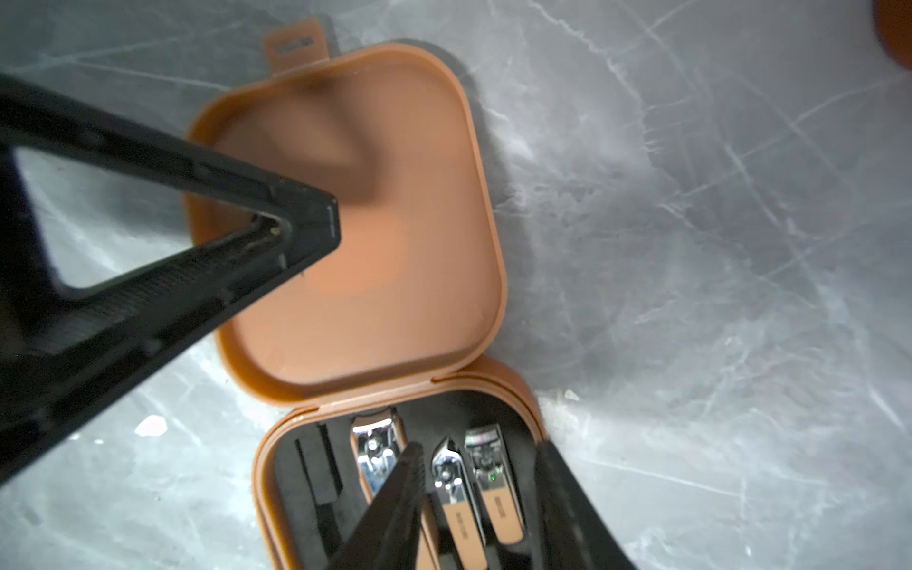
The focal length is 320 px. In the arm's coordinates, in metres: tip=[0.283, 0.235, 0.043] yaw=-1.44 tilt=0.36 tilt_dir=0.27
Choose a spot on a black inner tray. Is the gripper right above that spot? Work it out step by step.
Black inner tray: pixel (438, 416)
Spot straight below the gripper: (468, 424)
Offset right in the picture ≈ -0.011 m
Offset up in the picture ≈ 0.001 m
Picture right, in the arm's axes = (cos(yaw), sin(yaw)) = (cos(-1.44), sin(-1.44)) = (0.130, -0.991)
Picture up, in the arm's axes = (-sin(yaw), cos(yaw)) = (0.991, 0.130)
Move = offset right · picture right + offset up · picture up = -0.011 · (0.130, -0.991) + 0.001 · (0.991, 0.130) = (0.000, 0.011) m
Goal = tip + move = (0.283, 0.235) + (0.000, 0.011) = (0.283, 0.246) m
Distance to move = √(0.000² + 0.011²) = 0.011 m
Lined up (within 0.02 m)? 0.011 < 0.02, so yes
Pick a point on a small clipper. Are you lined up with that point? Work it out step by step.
Small clipper: pixel (486, 448)
Spot straight below the gripper: (468, 424)
Offset right in the picture ≈ 0.006 m
Offset up in the picture ≈ -0.007 m
Picture right, in the arm's axes = (cos(yaw), sin(yaw)) = (cos(-1.44), sin(-1.44)) = (0.130, -0.991)
Picture up, in the arm's axes = (-sin(yaw), cos(yaw)) = (0.991, 0.130)
Move = offset right · picture right + offset up · picture up = 0.006 · (0.130, -0.991) + (-0.007) · (0.991, 0.130) = (-0.006, -0.007) m
Goal = tip + move = (0.283, 0.235) + (-0.006, -0.007) = (0.277, 0.228) m
Distance to move = √((-0.006)² + (-0.007)²) = 0.009 m
Lined up (within 0.02 m)? 0.009 < 0.02, so yes
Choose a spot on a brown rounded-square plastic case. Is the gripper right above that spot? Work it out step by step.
Brown rounded-square plastic case: pixel (375, 331)
Spot straight below the gripper: (468, 424)
Offset right in the picture ≈ -0.036 m
Offset up in the picture ≈ 0.029 m
Picture right, in the arm's axes = (cos(yaw), sin(yaw)) = (cos(-1.44), sin(-1.44)) = (0.130, -0.991)
Picture up, in the arm's axes = (-sin(yaw), cos(yaw)) = (0.991, 0.130)
Move = offset right · picture right + offset up · picture up = -0.036 · (0.130, -0.991) + 0.029 · (0.991, 0.130) = (0.024, 0.039) m
Goal = tip + move = (0.283, 0.235) + (0.024, 0.039) = (0.307, 0.274) m
Distance to move = √(0.024² + 0.039²) = 0.046 m
Lined up (within 0.02 m)? 0.046 ≥ 0.02, so no
